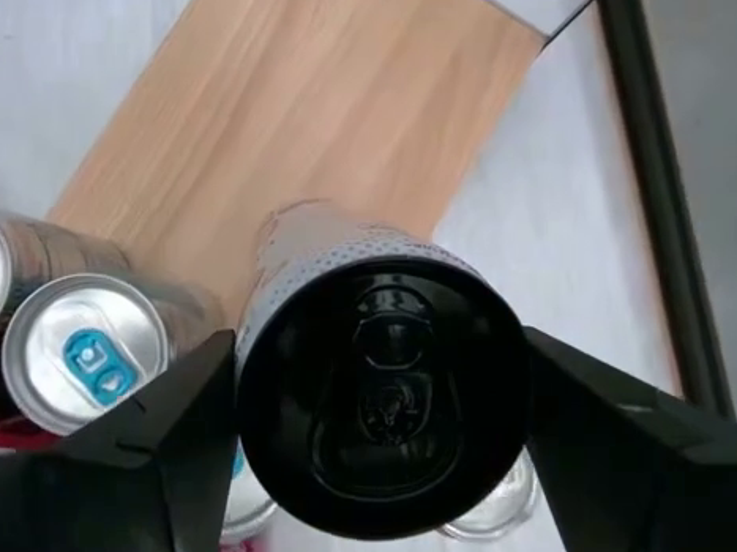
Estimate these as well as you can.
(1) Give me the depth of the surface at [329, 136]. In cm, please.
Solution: 30.4
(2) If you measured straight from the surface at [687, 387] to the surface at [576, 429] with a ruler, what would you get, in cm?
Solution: 34.9
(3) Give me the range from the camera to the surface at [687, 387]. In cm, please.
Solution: 37.7
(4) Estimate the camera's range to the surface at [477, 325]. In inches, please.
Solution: 3.8
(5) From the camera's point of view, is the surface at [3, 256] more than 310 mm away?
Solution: No.
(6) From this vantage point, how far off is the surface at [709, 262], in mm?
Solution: 376
